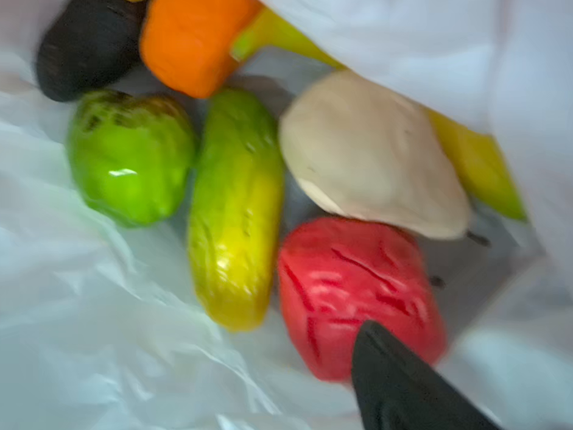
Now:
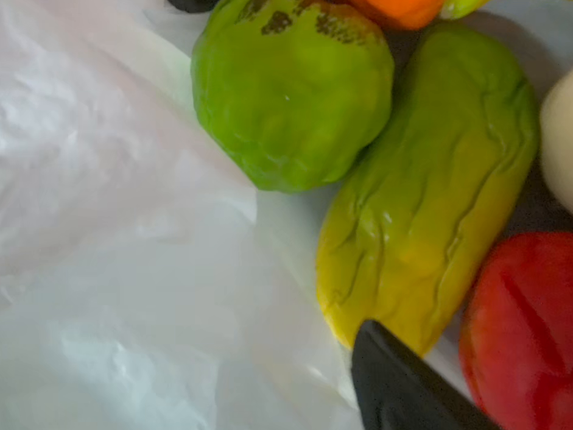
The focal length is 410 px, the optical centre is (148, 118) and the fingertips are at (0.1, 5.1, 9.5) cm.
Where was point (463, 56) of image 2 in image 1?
[226, 106]
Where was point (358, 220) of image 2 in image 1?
[195, 228]
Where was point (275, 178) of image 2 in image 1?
[127, 220]
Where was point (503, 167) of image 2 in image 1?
[260, 167]
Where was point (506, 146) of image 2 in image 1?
[258, 153]
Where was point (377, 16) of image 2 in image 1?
[175, 92]
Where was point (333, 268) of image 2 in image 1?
[189, 265]
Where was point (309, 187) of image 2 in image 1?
[153, 219]
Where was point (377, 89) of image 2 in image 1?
[160, 150]
